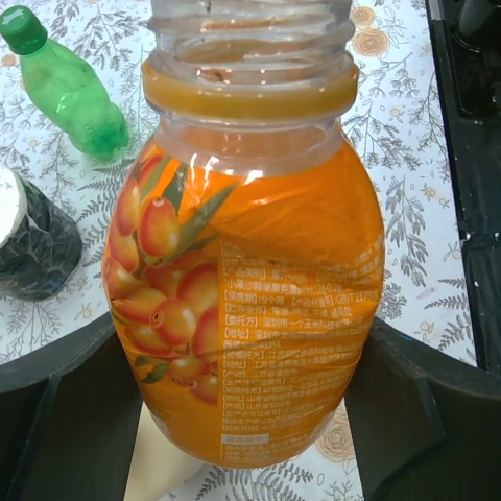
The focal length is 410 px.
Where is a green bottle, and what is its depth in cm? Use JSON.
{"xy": [68, 87], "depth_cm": 35.0}
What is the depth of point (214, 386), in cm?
9.3
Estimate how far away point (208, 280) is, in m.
0.079
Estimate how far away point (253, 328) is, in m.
0.084
